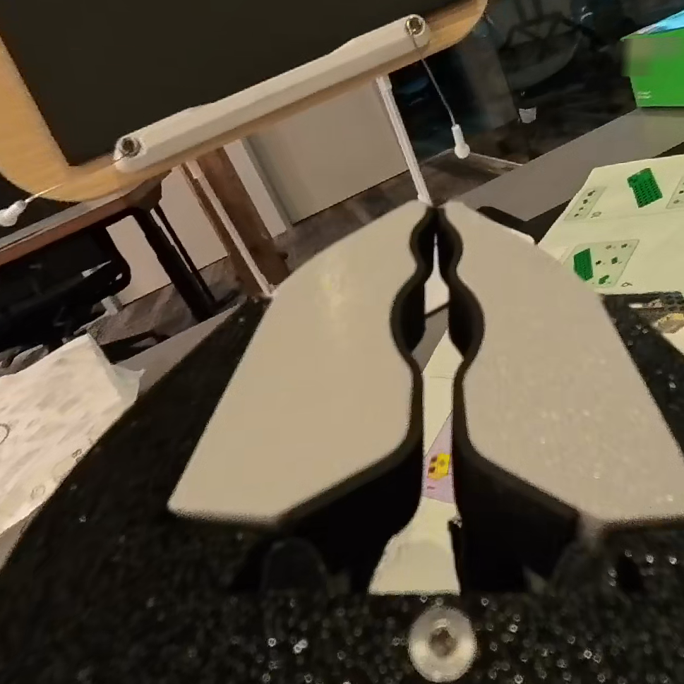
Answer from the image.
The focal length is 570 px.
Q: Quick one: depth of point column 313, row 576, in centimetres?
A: 6.3
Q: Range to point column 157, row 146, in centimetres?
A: 34.4
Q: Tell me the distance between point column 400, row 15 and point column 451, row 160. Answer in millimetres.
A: 3427
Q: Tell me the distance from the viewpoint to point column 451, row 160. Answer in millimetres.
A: 3552
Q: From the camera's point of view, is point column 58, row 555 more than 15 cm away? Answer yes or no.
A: no
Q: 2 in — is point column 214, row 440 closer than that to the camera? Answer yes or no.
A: no
